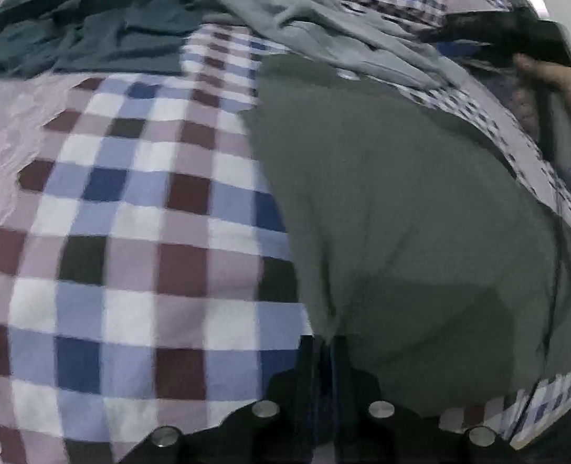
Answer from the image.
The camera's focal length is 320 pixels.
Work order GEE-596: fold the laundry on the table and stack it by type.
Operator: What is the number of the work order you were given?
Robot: GEE-596
Operator: Is the distance from the camera to the grey-green garment located at x=412, y=225 smaller than the distance from the camera to the point at x=389, y=393? Answer yes or no.
Robot: no
Operator: What is the distance between the point at x=267, y=330 and the grey-green garment located at x=412, y=225, measured point to point (metres)?
Robot: 0.116 meters
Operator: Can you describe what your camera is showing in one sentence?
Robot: My dark gripper is at the edge of a piece of grey-green fabric on a checked cloth, with more fabric at the top and a blurry hand holding something dark at the upper right.
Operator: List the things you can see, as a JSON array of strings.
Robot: ["grey-green fabric", "checked cloth", "light grey fabric", "dark greenish fabric", "hand", "dark object held in the hand", "dark cord", "dark gripper"]
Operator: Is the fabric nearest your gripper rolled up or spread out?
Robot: It is mostly spread out, with some creases.
Operator: What is the distance between the camera and the point at x=198, y=82 (metres)?
Robot: 0.246 meters
